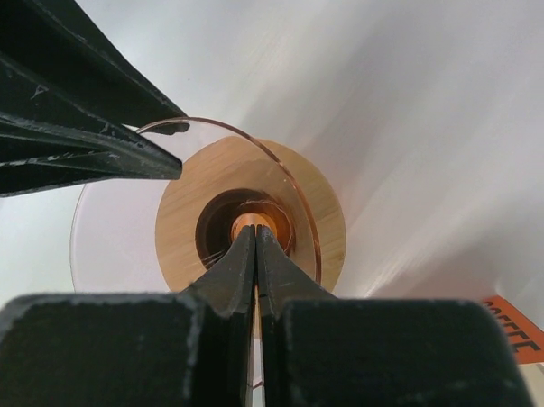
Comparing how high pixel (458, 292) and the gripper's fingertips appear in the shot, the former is lower.
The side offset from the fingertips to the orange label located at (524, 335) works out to 155 mm right.
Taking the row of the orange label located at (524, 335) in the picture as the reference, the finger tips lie above it.
